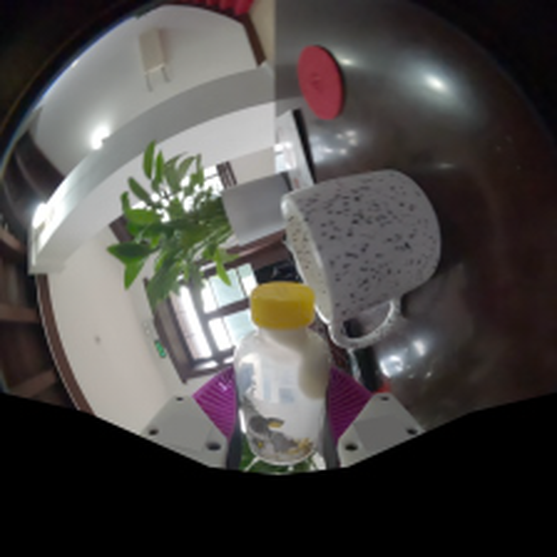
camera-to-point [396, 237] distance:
0.105 m
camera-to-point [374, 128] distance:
0.118 m
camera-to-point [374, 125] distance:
0.116 m
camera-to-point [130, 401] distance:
2.183 m
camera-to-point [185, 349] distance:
3.601 m
